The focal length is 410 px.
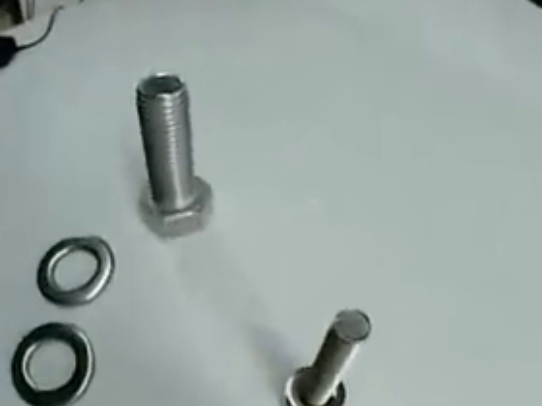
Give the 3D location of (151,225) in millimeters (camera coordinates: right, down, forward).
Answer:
(-54, 9, 181)

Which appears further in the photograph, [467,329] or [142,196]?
[142,196]

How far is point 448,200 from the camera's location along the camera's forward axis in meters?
0.209

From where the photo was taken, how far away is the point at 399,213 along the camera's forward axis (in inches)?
7.80

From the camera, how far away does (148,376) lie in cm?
13.2

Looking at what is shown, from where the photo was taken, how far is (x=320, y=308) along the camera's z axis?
0.517 ft

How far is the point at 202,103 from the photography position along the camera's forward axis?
0.253m

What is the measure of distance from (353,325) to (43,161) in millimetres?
200

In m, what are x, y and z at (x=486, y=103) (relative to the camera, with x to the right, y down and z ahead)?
(0.177, -0.088, 0.297)

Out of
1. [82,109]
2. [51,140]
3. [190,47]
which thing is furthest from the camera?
[190,47]

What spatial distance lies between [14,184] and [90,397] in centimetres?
13.5

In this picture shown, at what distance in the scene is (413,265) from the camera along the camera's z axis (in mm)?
176

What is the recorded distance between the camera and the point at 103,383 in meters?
0.128

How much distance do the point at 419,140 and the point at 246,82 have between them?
121 millimetres

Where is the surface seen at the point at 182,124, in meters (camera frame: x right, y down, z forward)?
(-0.032, -0.030, 0.147)

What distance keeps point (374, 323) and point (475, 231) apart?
3.36 inches

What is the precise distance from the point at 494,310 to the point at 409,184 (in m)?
0.082

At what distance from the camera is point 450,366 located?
143 mm

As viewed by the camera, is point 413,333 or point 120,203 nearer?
point 413,333

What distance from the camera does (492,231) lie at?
0.197m

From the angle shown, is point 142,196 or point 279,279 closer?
point 279,279

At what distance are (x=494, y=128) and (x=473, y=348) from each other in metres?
0.189

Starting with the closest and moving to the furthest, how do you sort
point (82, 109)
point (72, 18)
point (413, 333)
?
point (413, 333)
point (82, 109)
point (72, 18)
